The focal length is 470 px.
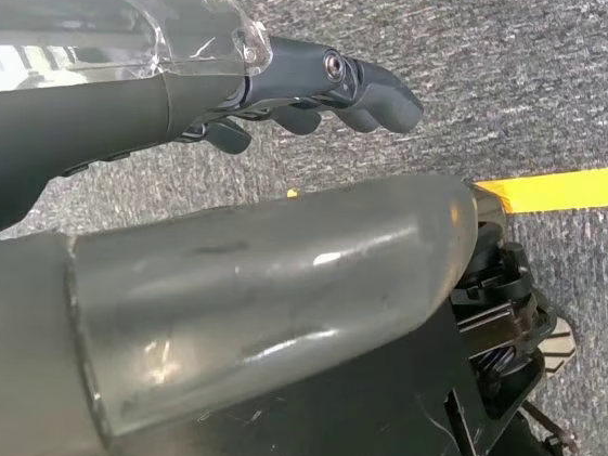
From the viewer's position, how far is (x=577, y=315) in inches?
19.87

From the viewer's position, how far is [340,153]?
1.980 feet

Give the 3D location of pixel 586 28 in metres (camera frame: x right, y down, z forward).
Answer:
(0.284, -0.200, 0.457)

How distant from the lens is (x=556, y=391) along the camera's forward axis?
0.527m

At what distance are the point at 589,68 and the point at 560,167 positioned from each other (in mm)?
102

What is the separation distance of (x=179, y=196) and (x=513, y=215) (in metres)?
0.489

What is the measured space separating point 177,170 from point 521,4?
51.8 cm

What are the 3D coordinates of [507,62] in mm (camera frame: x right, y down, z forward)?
(220, -179, 495)

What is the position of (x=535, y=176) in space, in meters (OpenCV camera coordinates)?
(0.252, -0.057, 0.501)

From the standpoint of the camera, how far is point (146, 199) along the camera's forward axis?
2.554ft

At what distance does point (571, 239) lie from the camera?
494 millimetres

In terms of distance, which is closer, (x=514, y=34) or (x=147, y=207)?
(x=514, y=34)

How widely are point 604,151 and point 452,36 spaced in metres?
0.202

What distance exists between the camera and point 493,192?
1.717 ft

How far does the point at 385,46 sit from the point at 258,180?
249mm

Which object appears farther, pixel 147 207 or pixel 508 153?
pixel 147 207

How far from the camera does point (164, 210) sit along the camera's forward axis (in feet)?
2.521

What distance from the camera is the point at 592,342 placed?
1.643ft

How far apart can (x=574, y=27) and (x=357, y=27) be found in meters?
0.238

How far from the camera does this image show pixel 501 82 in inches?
19.76
